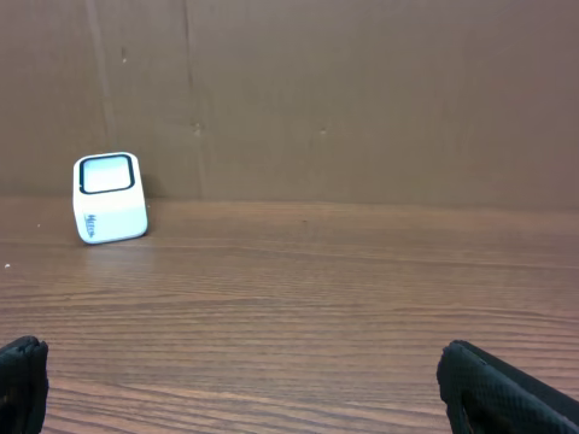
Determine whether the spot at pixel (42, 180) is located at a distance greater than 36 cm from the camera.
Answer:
yes
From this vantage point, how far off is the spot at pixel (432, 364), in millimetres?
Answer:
approximately 338 mm
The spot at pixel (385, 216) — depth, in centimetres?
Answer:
approximately 59.4 cm
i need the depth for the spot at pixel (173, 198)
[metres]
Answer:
approximately 0.648 m
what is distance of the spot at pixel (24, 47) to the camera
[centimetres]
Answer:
approximately 55.3 cm
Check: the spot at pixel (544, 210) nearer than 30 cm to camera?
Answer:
no
